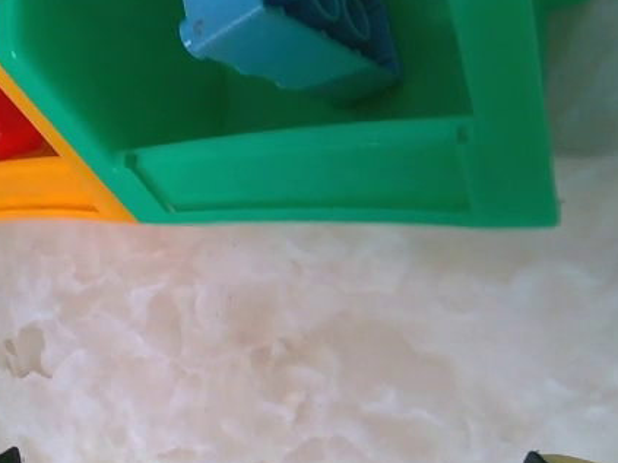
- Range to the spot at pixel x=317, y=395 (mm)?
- I'd say 180 millimetres.
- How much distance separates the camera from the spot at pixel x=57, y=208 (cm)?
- Around 20.4 centimetres.
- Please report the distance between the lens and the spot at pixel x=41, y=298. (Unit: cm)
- The camera is 26.9 centimetres from the spot at pixel x=41, y=298.
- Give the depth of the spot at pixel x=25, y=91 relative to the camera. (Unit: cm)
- I'd estimate 14.4 centimetres.
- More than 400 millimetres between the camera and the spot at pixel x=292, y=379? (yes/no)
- no
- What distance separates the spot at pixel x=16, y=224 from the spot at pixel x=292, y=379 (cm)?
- Around 18.1 centimetres, point to point.
